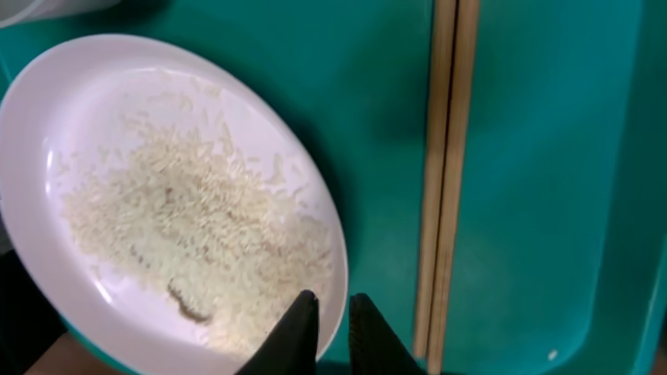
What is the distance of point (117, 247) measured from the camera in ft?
0.609

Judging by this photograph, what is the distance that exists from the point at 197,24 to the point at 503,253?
162 mm

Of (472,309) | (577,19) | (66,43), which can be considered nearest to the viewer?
(577,19)

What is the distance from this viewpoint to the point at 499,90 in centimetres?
12.3

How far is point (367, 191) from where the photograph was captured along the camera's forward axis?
14.8 centimetres

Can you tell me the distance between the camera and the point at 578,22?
4.34 inches

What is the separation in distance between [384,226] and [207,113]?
0.093 metres

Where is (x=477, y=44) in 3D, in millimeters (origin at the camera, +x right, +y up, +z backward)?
(51, 51, -119)

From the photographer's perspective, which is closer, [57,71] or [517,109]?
[517,109]

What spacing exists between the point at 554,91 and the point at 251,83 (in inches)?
4.59

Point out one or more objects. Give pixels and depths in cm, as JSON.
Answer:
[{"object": "teal tray", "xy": [542, 156], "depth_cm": 12.7}]

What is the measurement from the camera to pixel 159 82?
0.484 ft

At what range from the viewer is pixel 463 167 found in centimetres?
13.5

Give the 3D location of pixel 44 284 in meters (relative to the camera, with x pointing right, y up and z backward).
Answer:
(-0.165, -0.055, -0.191)

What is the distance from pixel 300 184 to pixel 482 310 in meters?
0.102

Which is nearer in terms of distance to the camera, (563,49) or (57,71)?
(563,49)

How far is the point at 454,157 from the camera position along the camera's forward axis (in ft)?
0.436

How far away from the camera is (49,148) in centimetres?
17.3
